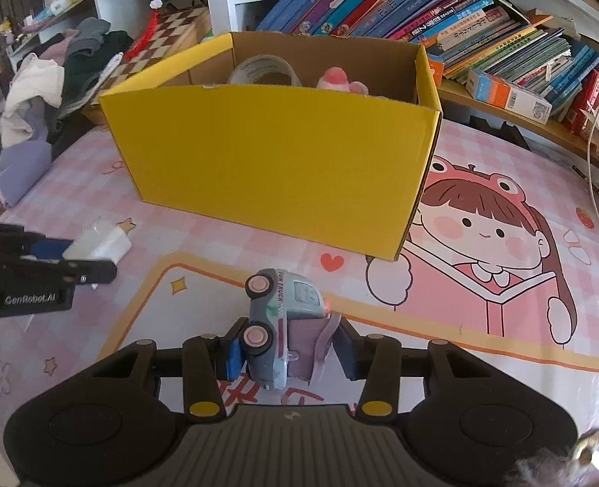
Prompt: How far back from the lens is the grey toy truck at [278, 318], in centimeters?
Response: 11.9 centimeters, roughly.

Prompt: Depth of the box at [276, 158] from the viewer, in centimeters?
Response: The depth is 17.1 centimeters.

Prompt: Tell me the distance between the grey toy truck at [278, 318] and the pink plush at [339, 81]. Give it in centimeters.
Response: Just about 23.4 centimeters.

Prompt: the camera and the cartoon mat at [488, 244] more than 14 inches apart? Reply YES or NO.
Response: NO

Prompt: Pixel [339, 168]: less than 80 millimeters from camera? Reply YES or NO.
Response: NO

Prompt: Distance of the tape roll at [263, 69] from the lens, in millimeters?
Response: I'd say 313 millimeters.

